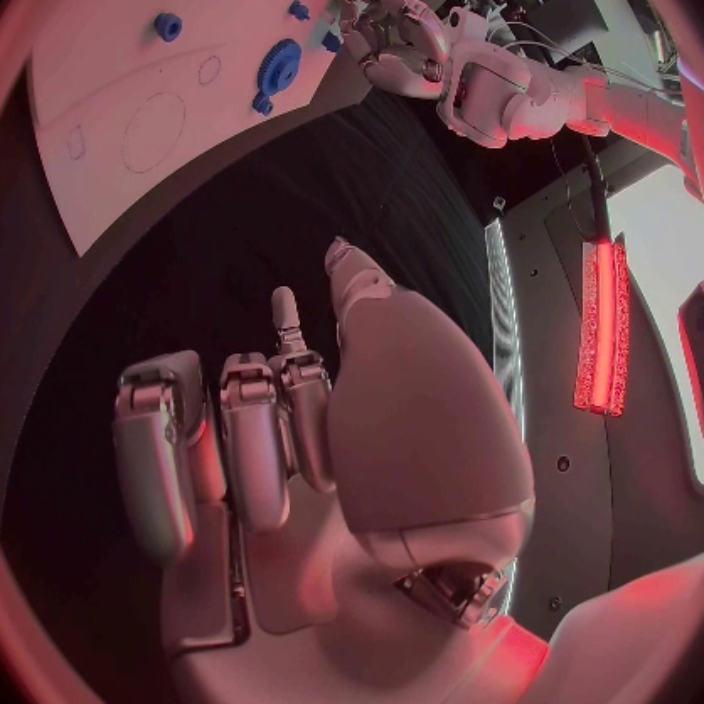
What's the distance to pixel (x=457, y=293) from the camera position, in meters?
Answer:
1.33 meters.
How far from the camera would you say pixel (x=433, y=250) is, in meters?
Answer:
1.25 meters.
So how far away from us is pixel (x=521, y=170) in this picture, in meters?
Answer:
2.01 meters.
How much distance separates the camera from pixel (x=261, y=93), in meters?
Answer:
0.18 meters.
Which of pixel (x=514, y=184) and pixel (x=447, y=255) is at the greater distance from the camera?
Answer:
Pixel (x=514, y=184).
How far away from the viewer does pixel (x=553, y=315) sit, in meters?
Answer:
1.36 meters.
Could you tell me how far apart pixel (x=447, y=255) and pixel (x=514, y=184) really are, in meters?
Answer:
2.03 meters.
